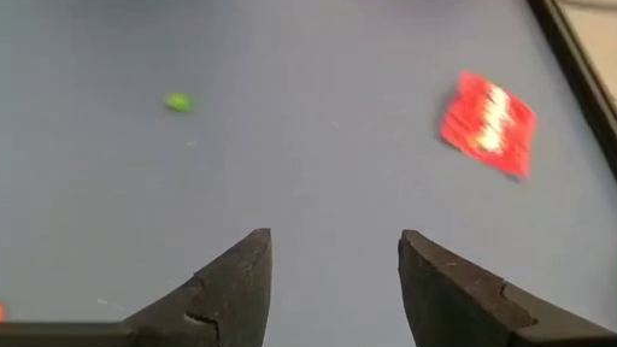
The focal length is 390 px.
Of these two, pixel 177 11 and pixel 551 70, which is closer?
pixel 177 11

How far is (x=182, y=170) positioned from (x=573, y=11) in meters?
2.46

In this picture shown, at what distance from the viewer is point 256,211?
10.09 inches

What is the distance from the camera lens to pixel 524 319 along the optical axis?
0.199 feet

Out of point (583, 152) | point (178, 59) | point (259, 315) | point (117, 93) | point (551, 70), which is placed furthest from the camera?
point (551, 70)

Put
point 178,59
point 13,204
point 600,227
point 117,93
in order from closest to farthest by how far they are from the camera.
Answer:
point 13,204 < point 117,93 < point 178,59 < point 600,227

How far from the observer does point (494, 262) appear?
0.28 m

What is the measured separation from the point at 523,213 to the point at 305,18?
244 millimetres

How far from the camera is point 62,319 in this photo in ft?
0.67

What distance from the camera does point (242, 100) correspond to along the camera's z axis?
29.3cm

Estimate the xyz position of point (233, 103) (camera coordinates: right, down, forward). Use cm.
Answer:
(-5.6, -5.2, 29.0)

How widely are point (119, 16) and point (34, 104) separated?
0.318ft

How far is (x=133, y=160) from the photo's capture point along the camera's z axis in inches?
9.92

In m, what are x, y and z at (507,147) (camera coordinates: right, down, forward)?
(0.165, -0.021, 0.325)

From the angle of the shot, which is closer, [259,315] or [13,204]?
[259,315]

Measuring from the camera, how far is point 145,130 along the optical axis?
264 mm

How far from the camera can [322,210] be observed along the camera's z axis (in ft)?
0.88

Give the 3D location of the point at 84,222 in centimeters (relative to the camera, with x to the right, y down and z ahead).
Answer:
(-13.3, 2.9, 22.8)

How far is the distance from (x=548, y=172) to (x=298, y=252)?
0.23 metres

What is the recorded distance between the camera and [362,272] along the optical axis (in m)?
0.26

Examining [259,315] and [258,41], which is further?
[258,41]

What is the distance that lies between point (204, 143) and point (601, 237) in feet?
1.05

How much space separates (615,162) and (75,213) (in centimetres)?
43.3
